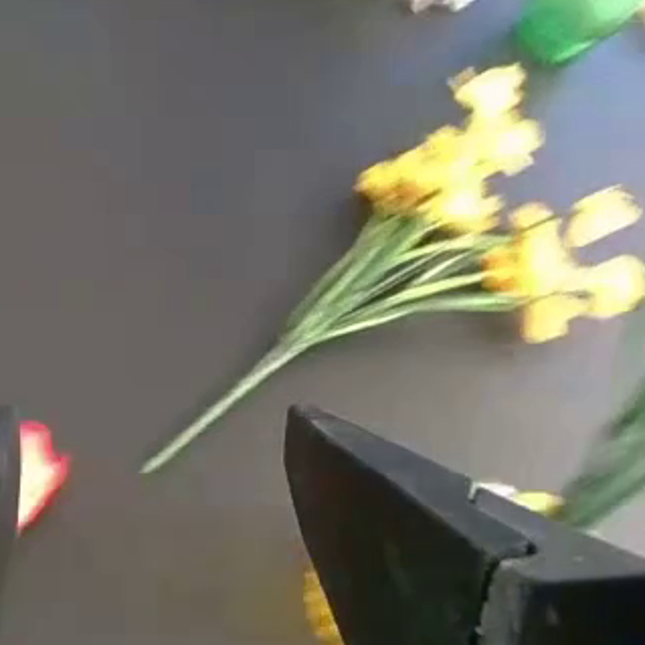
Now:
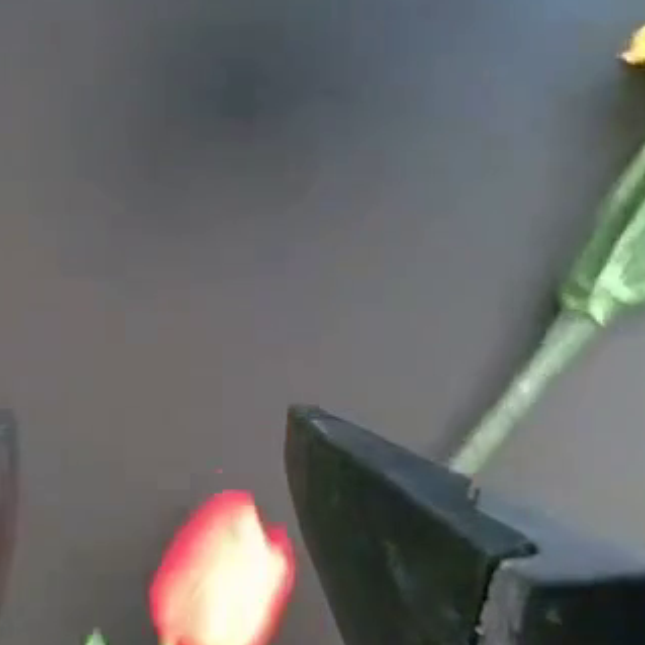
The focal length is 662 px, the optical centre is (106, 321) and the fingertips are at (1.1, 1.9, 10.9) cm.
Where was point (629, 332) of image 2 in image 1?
[317, 362]
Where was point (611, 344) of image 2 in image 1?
[304, 368]
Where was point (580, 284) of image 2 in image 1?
[291, 324]
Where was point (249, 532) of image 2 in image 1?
[31, 450]
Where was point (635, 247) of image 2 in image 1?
[330, 307]
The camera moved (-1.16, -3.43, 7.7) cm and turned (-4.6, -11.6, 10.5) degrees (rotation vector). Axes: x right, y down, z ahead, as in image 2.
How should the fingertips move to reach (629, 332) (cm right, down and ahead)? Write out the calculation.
Match in image 1: (317, 362)
Lens distortion: small
With the camera's turn undone = (317, 362) rotated by (4.6, 11.6, -10.5) degrees = (476, 254)
Shift in x = 476 − 629 = -153 px
Pixels from centre = 476 − 106 = 370 px
Depth = (focal length × move right − pixels from centre × move ahead) / shift = (662 × (-1.16) − 370 × 7.7) / (-153) = (-767.92 − 2849) / (-153) = -3616.92 / (-153) = 23.6 cm
Right of the camera ≈ 18.9 cm
Down from the camera ≈ 0.4 cm
From the fingertips = (right, down, depth) − fingertips = (18.9, 0.4, 23.6) − (1.1, 1.9, 10.9) = (17.8, -1.5, 12.7) cm
If I closed now, would that point be between the fingertips? no
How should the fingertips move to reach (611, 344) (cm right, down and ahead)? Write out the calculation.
Match in image 1: (304, 368)
Lens distortion: small
With the camera's turn undone = (304, 368) rotated by (4.6, 11.6, -10.5) degrees = (462, 264)
Shift in x = 462 − 611 = -149 px
Pixels from centre = 462 − 106 = 356 px
Depth = (focal length × move right − pixels from centre × move ahead) / shift = (662 × (-1.16) − 356 × 7.7) / (-149) = (-767.92 − 2741.2) / (-149) = -3509.12 / (-149) = 23.6 cm
Right of the camera ≈ 18.3 cm
Down from the camera ≈ 0.8 cm
From the fingertips = (right, down, depth) − fingertips = (18.3, 0.8, 23.6) − (1.1, 1.9, 10.9) = (17.2, -1.1, 12.7) cm
If I closed now, would that point be between the fingertips? no
